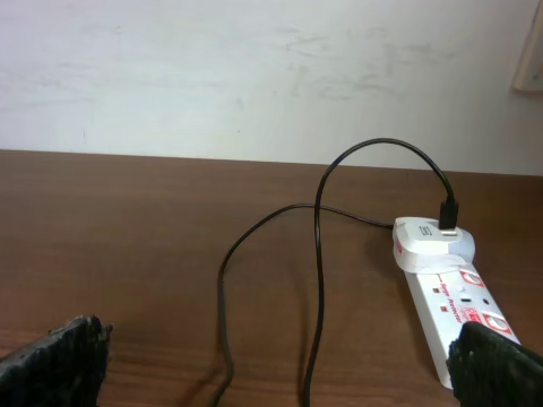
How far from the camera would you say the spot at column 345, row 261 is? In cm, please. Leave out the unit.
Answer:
40
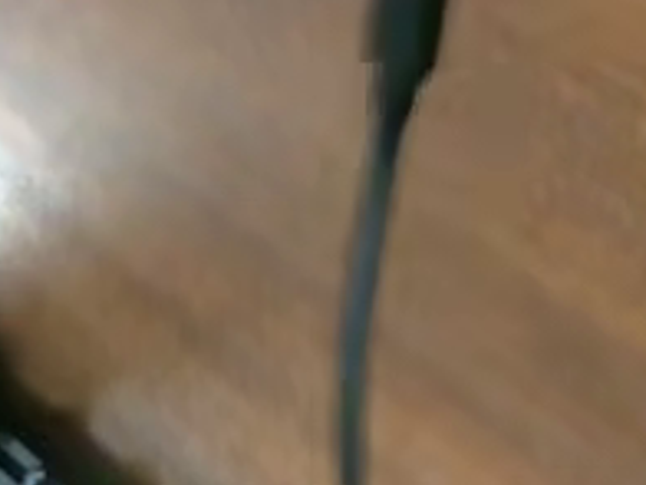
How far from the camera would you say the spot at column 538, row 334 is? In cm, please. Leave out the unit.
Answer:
35
